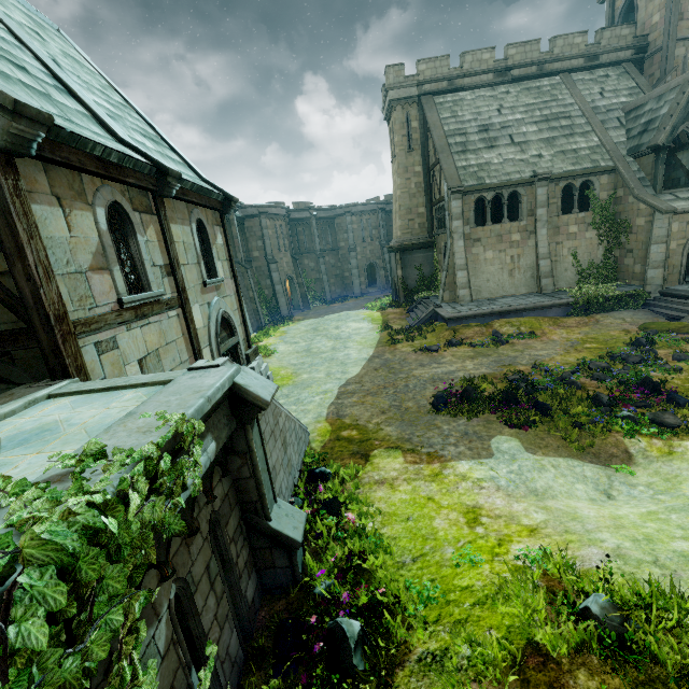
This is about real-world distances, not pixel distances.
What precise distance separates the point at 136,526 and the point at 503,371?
13001mm

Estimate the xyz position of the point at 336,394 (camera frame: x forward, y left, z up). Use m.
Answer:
(13.17, 0.31, -1.91)

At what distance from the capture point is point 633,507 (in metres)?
6.34

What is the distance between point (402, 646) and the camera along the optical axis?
14.6 feet

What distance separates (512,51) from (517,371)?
2370 centimetres

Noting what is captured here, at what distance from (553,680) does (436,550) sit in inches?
88.7

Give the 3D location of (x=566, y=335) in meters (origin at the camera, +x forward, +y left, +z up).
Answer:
(16.14, -10.42, 0.43)

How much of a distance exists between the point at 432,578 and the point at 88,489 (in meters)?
4.87

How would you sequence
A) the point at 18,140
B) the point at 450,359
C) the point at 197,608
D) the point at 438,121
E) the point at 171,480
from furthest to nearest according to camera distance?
the point at 438,121 > the point at 450,359 > the point at 18,140 > the point at 197,608 > the point at 171,480

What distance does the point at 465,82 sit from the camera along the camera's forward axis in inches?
933

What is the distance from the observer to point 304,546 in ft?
20.2

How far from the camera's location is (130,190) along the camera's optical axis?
759 centimetres

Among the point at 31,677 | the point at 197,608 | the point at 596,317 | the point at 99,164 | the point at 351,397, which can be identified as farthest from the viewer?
the point at 596,317

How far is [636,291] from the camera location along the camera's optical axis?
17.7 metres

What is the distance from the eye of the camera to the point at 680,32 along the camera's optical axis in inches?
832

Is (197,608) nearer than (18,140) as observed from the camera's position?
Yes

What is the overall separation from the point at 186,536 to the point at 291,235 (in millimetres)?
34146

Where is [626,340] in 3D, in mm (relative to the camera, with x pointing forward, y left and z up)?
(14492, -11843, 159)

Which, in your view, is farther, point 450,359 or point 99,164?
point 450,359

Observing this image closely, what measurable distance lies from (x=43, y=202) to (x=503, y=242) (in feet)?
70.9

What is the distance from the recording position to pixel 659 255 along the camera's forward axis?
17531 mm

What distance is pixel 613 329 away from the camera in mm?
16016

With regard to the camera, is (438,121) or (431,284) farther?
(431,284)
